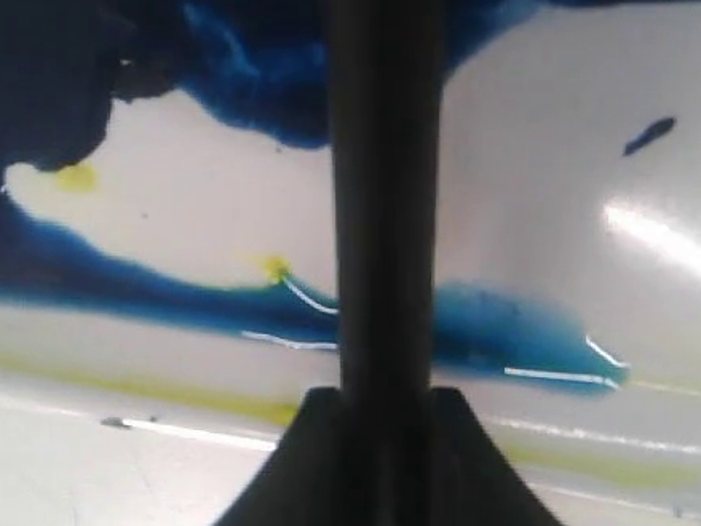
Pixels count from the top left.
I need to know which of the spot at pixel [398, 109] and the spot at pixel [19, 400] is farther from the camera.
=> spot at pixel [19, 400]
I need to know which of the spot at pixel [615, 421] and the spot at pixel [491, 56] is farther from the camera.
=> spot at pixel [615, 421]
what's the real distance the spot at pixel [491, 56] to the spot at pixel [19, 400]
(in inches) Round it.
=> 4
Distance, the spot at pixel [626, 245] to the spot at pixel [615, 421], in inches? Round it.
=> 1
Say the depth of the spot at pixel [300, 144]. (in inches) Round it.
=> 4
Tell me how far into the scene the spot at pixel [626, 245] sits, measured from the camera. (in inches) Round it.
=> 4
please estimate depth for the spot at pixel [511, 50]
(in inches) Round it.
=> 4
